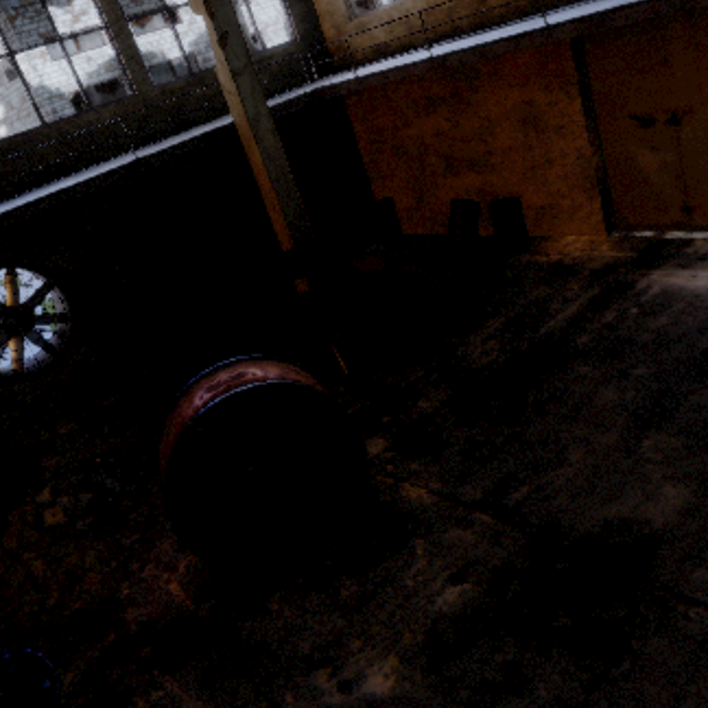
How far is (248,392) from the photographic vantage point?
6.73 meters

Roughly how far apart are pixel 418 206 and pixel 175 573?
35.2 feet

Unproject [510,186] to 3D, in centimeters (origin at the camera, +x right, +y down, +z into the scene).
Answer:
(312, -340, 1390)

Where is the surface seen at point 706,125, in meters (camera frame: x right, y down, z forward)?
(5.49, -3.60, 10.79)

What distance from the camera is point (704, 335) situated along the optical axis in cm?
889

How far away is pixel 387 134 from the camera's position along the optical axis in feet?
51.6

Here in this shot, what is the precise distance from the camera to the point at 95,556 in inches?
340

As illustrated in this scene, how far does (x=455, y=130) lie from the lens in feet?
46.6

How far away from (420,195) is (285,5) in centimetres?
513

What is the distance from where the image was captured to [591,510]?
6.84 metres

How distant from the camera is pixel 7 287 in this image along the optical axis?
12.5 m

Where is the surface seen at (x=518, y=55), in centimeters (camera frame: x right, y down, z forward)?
(292, -535, 1223)

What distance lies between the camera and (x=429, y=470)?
26.9ft

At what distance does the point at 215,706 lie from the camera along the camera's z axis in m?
6.20

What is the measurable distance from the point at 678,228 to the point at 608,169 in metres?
1.59

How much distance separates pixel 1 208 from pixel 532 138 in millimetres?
9236
